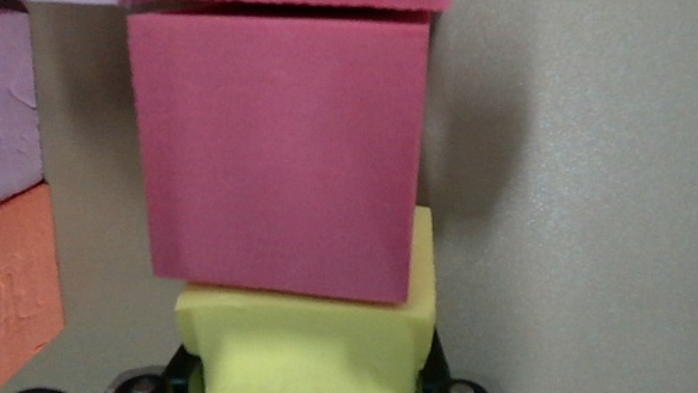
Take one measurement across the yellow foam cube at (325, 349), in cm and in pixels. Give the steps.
True span: about 5.6 cm
Opposite edges: (199, 356), (430, 344)
Span in pixels = sqrt((430 - 199)^2 + (356 - 344)^2) = 231 px
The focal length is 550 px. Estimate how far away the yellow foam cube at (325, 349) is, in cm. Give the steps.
Depth = focal length * true span / span in pixels = 550 * 5.6 / 231 = 13.3 cm
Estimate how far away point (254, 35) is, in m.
0.104
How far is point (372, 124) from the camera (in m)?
0.105
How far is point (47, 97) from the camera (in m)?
0.181
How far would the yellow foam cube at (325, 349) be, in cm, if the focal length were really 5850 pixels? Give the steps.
Depth = focal length * true span / span in pixels = 5850 * 5.6 / 231 = 141.8 cm
